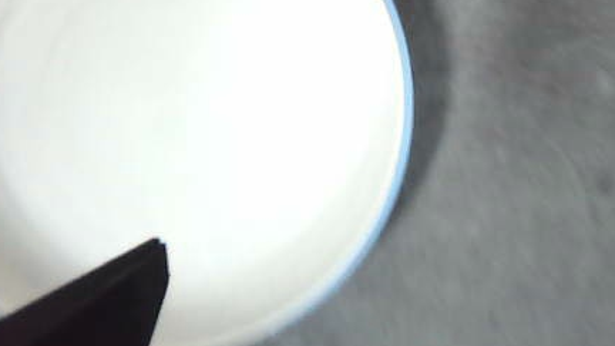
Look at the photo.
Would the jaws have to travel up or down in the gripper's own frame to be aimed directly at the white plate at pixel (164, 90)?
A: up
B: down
B
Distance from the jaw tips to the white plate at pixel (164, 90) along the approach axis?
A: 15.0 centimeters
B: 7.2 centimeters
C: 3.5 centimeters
A
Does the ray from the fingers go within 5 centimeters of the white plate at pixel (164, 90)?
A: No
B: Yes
A
